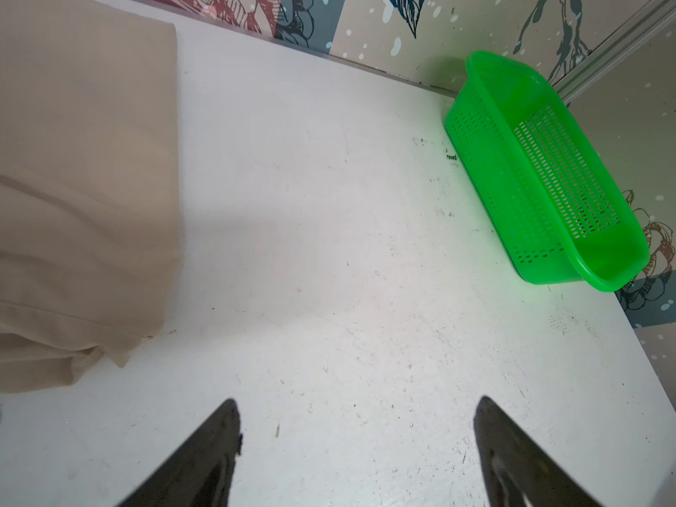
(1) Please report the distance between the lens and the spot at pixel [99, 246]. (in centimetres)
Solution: 20.7 cm
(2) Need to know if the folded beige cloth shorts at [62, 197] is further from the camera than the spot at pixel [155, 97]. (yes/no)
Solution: no
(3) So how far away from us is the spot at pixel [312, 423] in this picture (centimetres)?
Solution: 23.5 cm
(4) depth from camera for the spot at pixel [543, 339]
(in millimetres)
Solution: 392 mm
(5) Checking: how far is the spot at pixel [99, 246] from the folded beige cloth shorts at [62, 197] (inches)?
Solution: 1.6 in
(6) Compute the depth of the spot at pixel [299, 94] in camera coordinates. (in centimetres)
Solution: 36.5 cm
